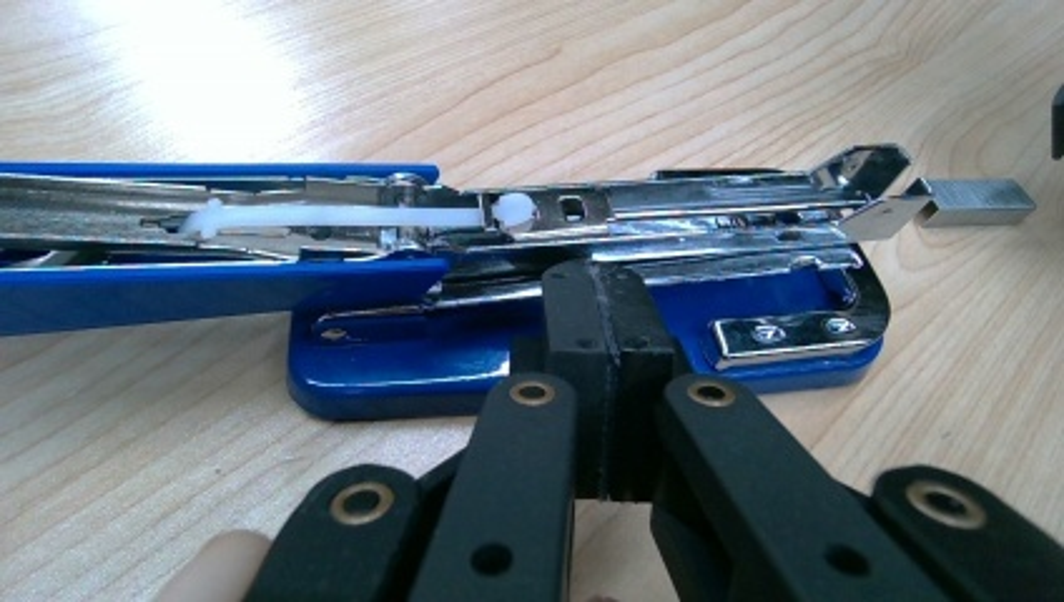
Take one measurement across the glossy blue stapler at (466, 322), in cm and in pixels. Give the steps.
True size: about 4.3 cm
Opposite edges: (464, 192), (468, 413)
Apparent size = sqrt((468 - 464)^2 + (413 - 192)^2) = 221 px
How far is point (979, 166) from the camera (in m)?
0.19
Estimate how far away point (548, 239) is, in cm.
10.1
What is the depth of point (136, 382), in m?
0.11
